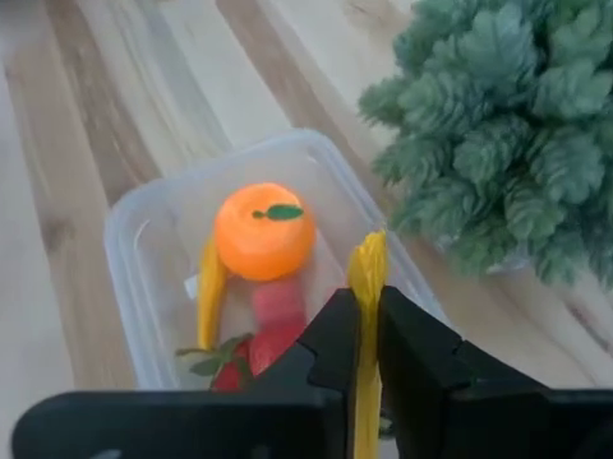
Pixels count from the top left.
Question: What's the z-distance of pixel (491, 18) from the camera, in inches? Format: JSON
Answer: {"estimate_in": 5.1}

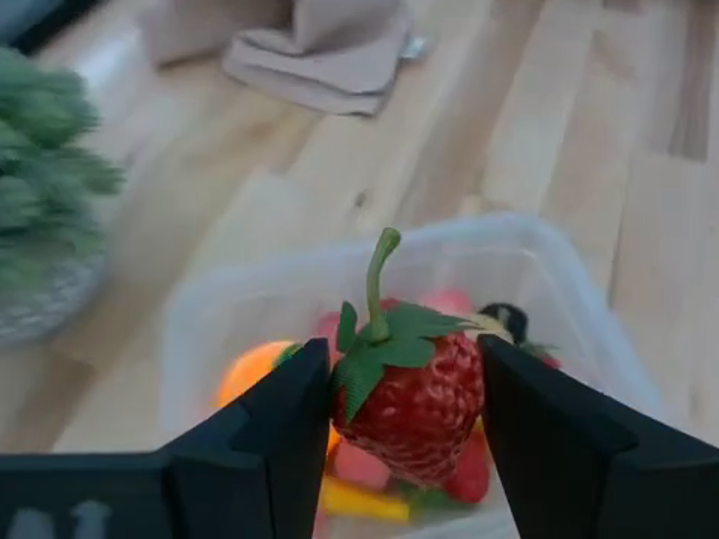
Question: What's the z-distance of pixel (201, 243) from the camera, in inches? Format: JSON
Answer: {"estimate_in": 11.0}

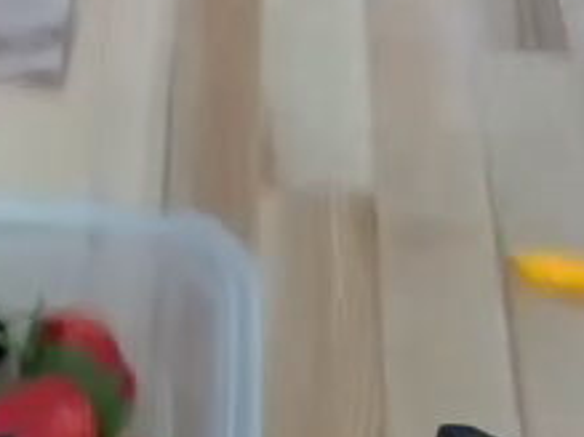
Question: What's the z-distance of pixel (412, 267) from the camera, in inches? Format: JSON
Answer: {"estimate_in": 12.7}

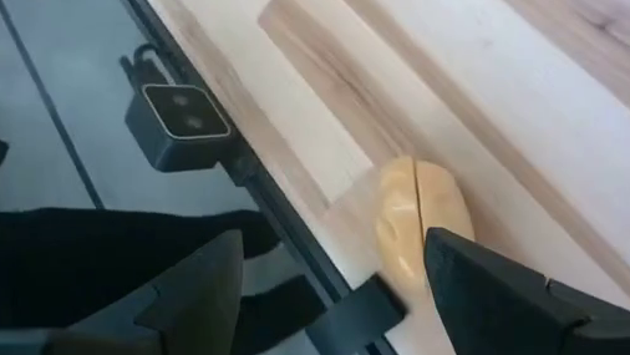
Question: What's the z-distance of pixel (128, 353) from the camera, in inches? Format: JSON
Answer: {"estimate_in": 1.9}

